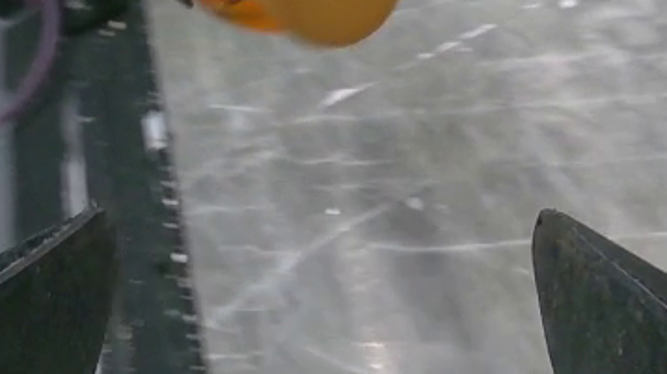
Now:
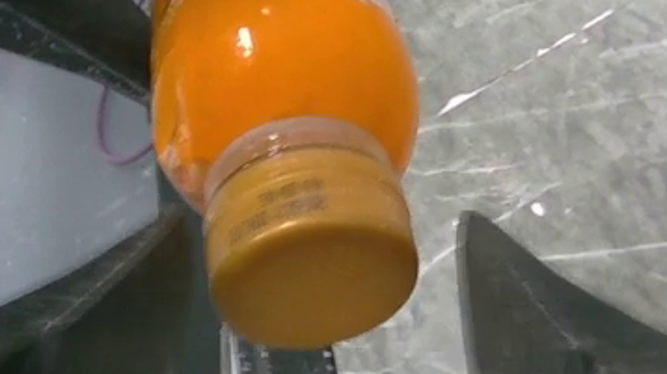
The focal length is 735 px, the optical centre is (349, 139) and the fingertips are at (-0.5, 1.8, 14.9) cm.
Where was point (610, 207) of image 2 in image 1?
[481, 205]
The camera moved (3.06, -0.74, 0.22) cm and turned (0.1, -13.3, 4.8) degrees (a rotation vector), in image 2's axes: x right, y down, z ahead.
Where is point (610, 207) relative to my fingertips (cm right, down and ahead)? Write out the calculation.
In image 1: (481, 205)
Lens distortion: small
Corrected for the turn = (481, 205) rotated by (-0.1, 13.3, -4.8) degrees = (674, 192)
Shift in x = 674 - 610 = 64 px
Pixels from centre = 674 - 349 = 325 px
Depth = (focal length · move right - pixels from centre · move ahead) / shift = (735 · 3.06 - 325 · 0.22) / 64 = (2249.1 - 71.5) / 64 = 2177.6 / 64 = 34.0 cm
Right of the camera = (x - centre x) · depth / focal length = (610 - 349) · 34.0 / 735 = 12.1 cm
Down from the camera = (y - centre y) · depth / focal length = (207 - 139) · 34.0 / 735 = 3.1 cm
Offset = (right, down, depth) - fingertips = (12.1, 3.1, 34.0) - (-0.5, 1.8, 14.9) = (12.6, 1.3, 19.1) cm
If I closed now, would that point be between the fingertips? no
